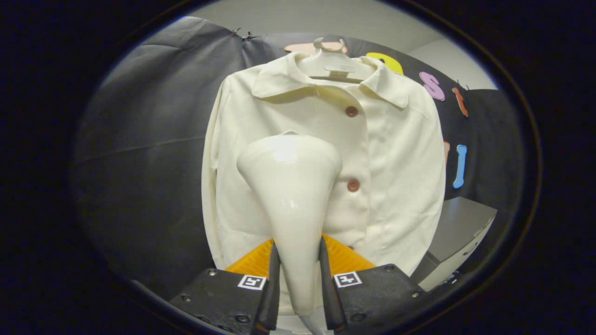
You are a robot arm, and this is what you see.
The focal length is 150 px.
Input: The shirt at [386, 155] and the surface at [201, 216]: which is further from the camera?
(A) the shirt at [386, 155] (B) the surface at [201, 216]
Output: (B) the surface at [201, 216]
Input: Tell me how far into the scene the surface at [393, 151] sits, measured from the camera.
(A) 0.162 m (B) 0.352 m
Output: (A) 0.162 m
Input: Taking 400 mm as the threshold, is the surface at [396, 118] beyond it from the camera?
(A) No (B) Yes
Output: (A) No
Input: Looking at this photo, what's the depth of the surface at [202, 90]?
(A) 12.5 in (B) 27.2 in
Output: (A) 12.5 in
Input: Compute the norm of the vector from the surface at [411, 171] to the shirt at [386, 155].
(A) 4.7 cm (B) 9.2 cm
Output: (A) 4.7 cm
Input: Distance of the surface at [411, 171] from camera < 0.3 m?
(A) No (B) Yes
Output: (B) Yes
